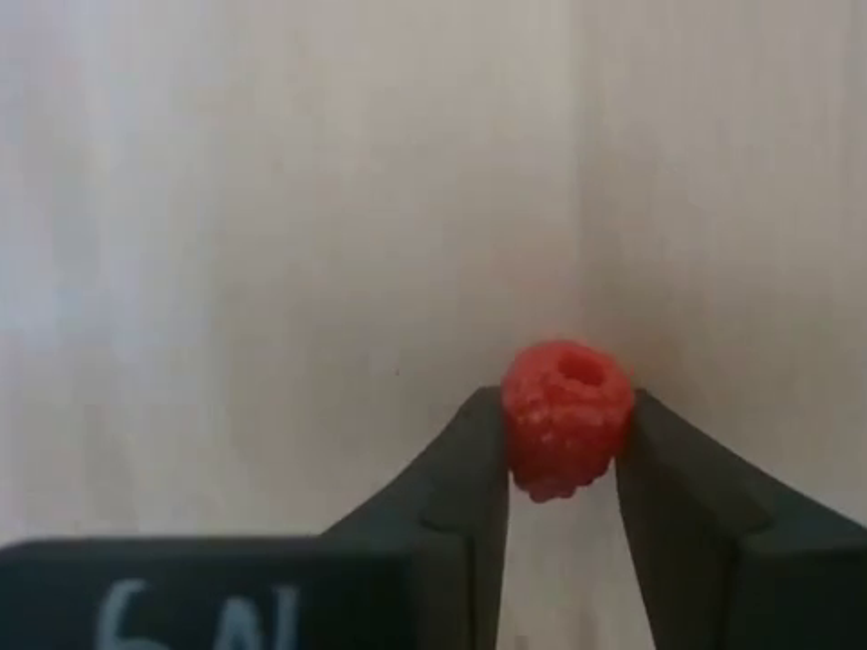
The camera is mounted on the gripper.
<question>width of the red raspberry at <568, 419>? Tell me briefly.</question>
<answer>Probably around 20 mm.</answer>
